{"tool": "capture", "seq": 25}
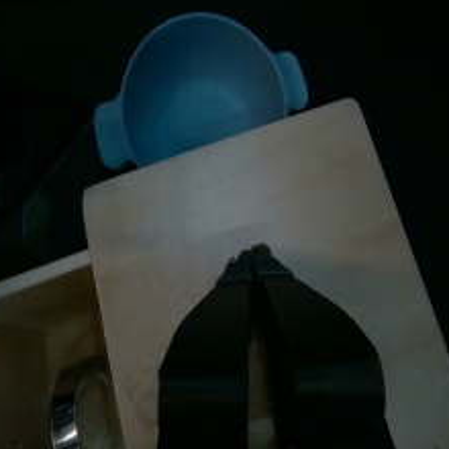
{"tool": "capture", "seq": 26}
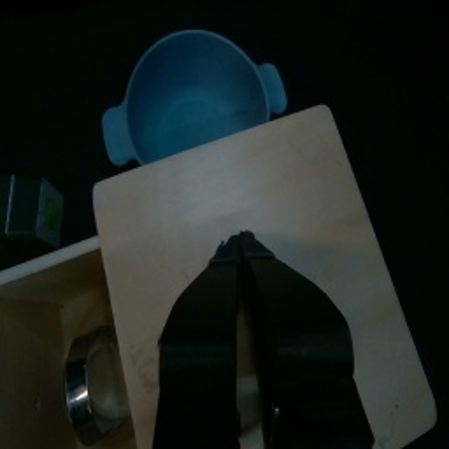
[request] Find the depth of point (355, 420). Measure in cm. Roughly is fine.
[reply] Approximately 6 centimetres
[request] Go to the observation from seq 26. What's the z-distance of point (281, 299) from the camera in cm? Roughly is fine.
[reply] Approximately 9 centimetres
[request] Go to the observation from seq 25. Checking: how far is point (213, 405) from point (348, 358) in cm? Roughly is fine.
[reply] Approximately 3 centimetres
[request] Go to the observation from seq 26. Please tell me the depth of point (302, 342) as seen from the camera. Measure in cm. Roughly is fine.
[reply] Approximately 7 centimetres
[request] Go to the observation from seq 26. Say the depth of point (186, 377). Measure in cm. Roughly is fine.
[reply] Approximately 7 centimetres
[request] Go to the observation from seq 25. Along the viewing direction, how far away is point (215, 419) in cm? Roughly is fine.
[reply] Approximately 7 centimetres
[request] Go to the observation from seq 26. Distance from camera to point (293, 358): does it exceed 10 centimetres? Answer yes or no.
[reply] No
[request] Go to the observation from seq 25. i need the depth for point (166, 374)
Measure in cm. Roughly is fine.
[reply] Approximately 7 centimetres
